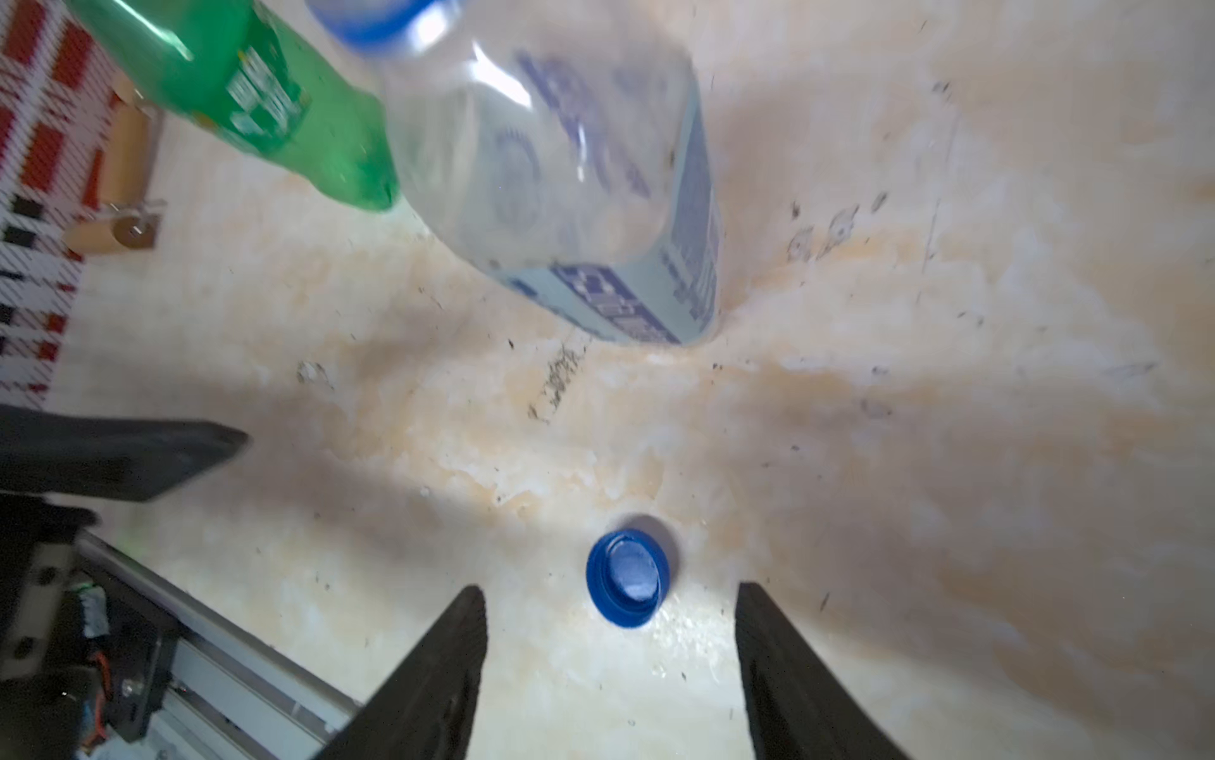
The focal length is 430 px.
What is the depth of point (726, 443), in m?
0.17
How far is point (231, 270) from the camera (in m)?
0.33
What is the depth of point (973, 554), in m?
0.14
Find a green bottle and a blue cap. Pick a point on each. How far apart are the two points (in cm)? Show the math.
Green bottle: pixel (212, 59), depth ≈ 17.7 cm
Blue cap: pixel (626, 563), depth ≈ 17.6 cm
Gap in the image plane ≈ 26.1 cm
Depth gap = 17.7 − 17.6 = 0.1 cm
Total distance = √(gap in the image plane² + depth gap²) = √(26.1² + 0.1²) = 26.1 cm
